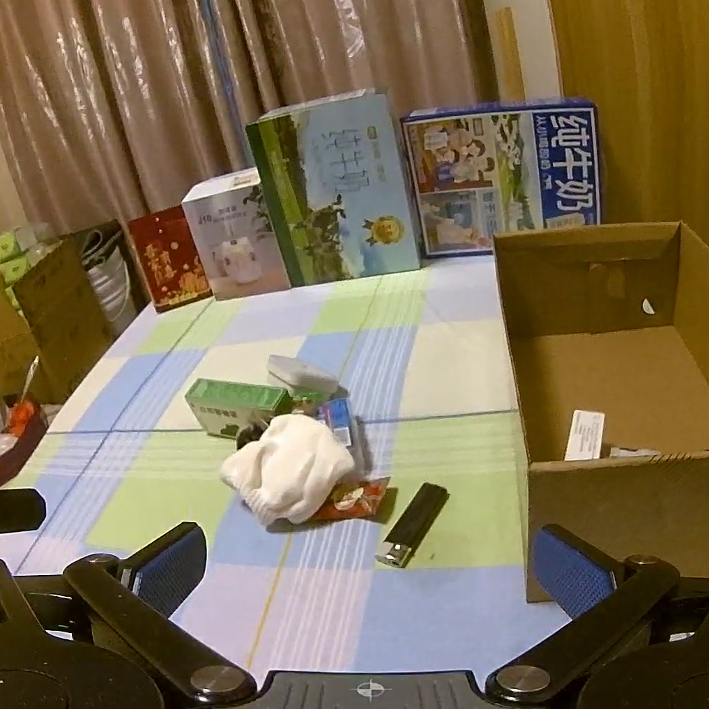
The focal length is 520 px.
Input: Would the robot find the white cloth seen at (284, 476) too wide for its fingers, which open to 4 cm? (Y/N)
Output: Y
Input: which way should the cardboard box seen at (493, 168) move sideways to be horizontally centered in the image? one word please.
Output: left
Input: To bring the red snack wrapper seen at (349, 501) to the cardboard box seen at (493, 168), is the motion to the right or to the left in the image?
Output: right
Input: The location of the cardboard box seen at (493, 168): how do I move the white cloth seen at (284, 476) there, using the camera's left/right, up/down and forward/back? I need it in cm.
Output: right 24.3; up 39.0; forward 26.6
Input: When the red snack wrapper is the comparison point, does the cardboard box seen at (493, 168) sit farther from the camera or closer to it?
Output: farther
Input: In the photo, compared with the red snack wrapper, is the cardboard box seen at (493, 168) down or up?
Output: up
